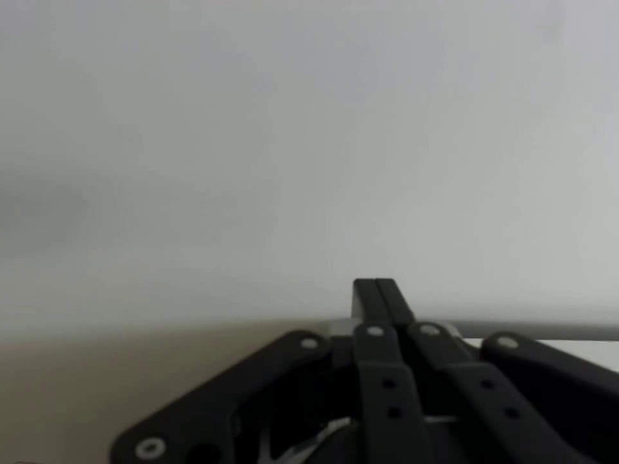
> How far from the camera would you say point (x=416, y=125) is (inches)? Format: JSON
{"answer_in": 7.2}
> Looking at this photo, what's the depth of point (x=284, y=66) (inches)? Format: JSON
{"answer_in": 6.3}
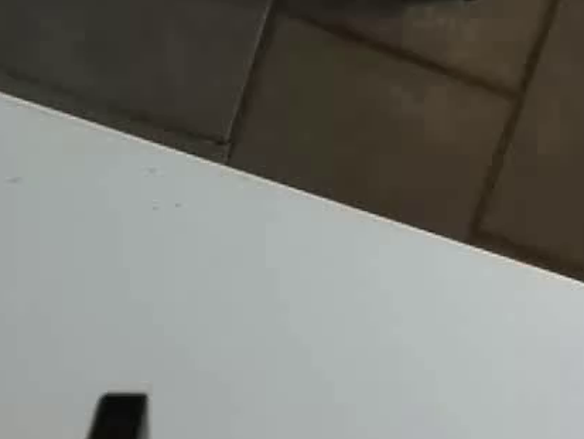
> How far from the camera would you say point (x=245, y=378) is (inches)? Format: JSON
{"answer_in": 17.1}
> Looking at this photo, what's the depth of point (x=562, y=215) (inches)? Format: JSON
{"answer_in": 51.0}
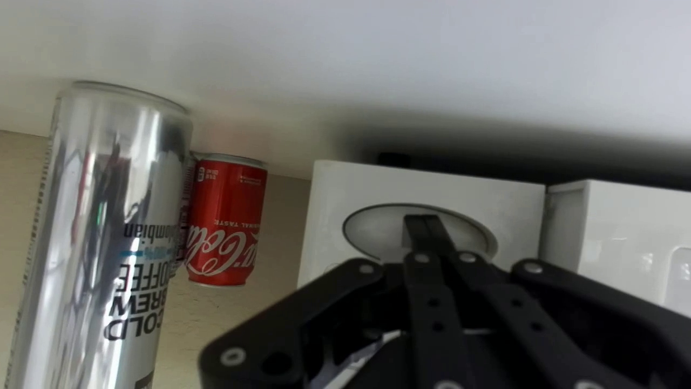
> How far from the camera would you say point (x=286, y=255) is (inches)? Format: JSON
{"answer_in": 20.0}
> Looking at this photo, what's the depth of point (x=501, y=107) (inches)? Format: JSON
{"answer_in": 4.9}
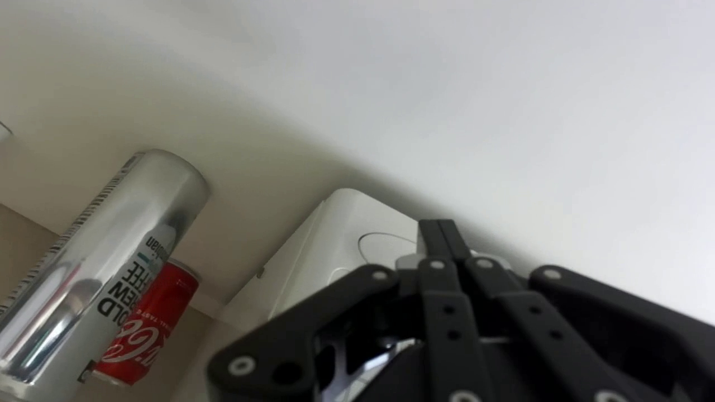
> How far from the camera would you say point (x=505, y=94) is (inches)? Format: JSON
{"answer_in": 6.3}
> Looking at this photo, what's the depth of point (x=214, y=19) (inches)? Format: JSON
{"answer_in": 6.9}
